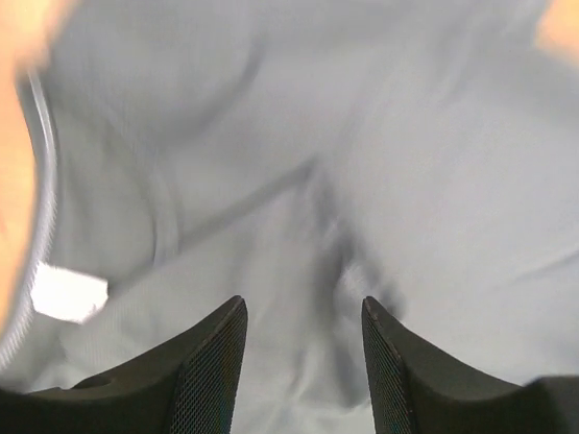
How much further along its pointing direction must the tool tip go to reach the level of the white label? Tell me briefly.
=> 38 mm forward.
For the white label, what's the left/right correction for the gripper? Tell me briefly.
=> 127 mm left, approximately.
